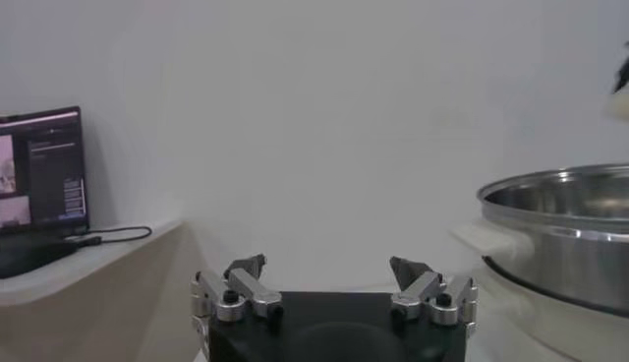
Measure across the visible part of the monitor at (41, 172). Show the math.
Actual span ≈ 23.6 cm
Endpoints: (38, 113), (44, 229)
Span in the image = √((44 - 38)² + (229 - 113)²) = 116 px
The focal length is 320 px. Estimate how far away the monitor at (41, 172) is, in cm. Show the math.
Depth = focal length × actual span / span in the image = 320 × 23.6 / 116 = 65.1 cm
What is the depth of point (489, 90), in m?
0.612
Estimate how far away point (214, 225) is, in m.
0.680
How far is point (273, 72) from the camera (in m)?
0.636
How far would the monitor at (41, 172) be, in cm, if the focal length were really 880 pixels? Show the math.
Depth = focal length × actual span / span in the image = 880 × 23.6 / 116 = 179.0 cm
